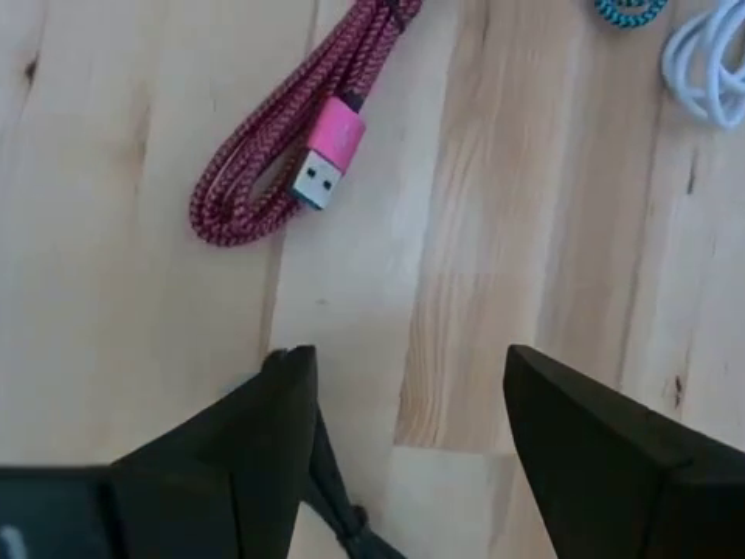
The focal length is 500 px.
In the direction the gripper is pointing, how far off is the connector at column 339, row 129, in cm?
Estimated 4.5 cm.

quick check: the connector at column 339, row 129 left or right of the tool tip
Pretty sure it's left.

